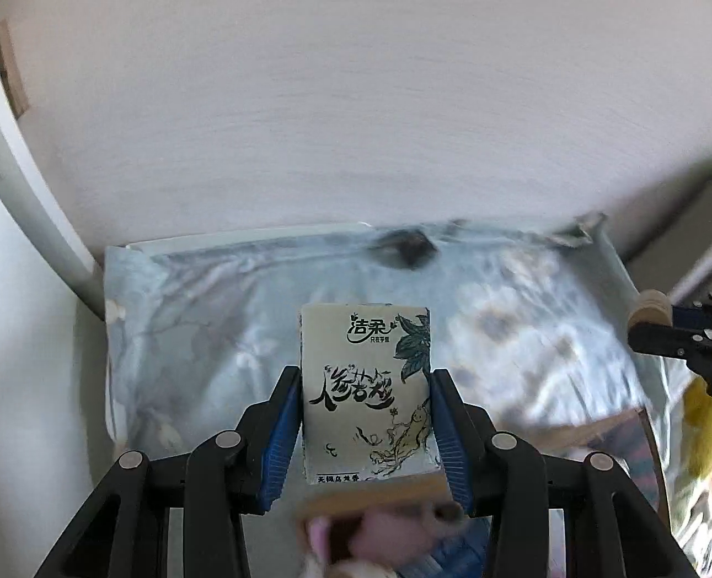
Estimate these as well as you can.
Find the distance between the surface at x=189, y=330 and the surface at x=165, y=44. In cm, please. 28
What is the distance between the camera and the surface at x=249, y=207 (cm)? 33
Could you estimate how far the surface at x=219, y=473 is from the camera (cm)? 6
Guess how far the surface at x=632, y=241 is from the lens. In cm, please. 52
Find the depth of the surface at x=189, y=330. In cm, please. 34
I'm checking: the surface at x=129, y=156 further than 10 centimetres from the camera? yes
